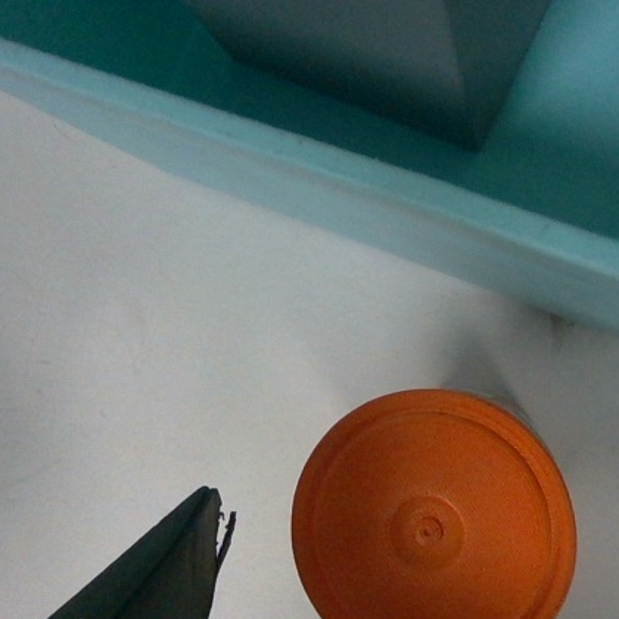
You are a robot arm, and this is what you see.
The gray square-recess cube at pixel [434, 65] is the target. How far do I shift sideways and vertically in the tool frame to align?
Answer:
0.1 in to the right, then 2.4 in up
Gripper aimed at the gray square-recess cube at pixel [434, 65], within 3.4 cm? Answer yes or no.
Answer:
no
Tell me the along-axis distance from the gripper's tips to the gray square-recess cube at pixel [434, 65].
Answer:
2.8 in
